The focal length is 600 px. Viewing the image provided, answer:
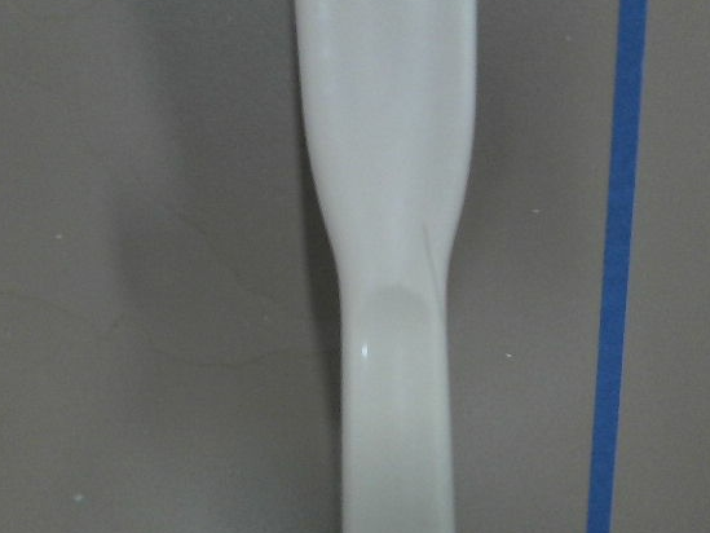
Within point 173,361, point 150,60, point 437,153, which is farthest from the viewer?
point 173,361

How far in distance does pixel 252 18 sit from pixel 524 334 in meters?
0.15

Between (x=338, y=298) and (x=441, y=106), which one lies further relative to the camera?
(x=338, y=298)

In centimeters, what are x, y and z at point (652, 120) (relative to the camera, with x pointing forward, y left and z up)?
(22.2, -10.9, 5.3)

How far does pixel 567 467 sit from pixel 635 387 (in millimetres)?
43

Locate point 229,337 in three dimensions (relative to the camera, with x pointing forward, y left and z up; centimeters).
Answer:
(22.5, 4.7, -2.7)

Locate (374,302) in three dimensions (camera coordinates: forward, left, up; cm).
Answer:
(14.4, -0.5, -0.9)

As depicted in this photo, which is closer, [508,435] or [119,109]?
[119,109]

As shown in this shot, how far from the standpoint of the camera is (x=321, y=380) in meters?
0.23

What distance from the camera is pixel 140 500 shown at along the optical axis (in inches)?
9.21

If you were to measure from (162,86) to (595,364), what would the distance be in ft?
0.63

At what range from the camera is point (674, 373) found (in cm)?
24.2

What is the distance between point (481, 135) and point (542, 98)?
25mm

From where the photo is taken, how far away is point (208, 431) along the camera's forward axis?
23.1 cm

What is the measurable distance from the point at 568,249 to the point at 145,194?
0.16 meters

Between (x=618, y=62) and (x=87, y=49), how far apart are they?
7.31 inches

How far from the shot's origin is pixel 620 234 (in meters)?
0.23

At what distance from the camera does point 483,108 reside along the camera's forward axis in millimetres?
217

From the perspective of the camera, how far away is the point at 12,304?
0.22 meters

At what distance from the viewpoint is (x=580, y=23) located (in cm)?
21.4

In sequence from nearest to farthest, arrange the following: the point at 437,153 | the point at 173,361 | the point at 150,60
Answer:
the point at 437,153 < the point at 150,60 < the point at 173,361

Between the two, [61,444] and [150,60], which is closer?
[150,60]

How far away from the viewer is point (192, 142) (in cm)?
21.0
